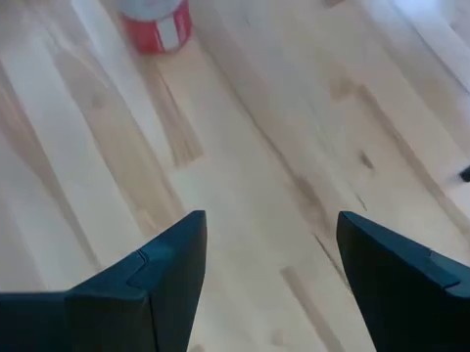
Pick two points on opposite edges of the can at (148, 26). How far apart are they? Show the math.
Real span ≈ 6.2 cm
Opposite edges: (125, 26), (191, 26)
Span in the image = 191 - 125 = 66 px
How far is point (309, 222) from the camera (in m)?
0.30
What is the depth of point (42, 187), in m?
0.29
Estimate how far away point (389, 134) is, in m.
0.32
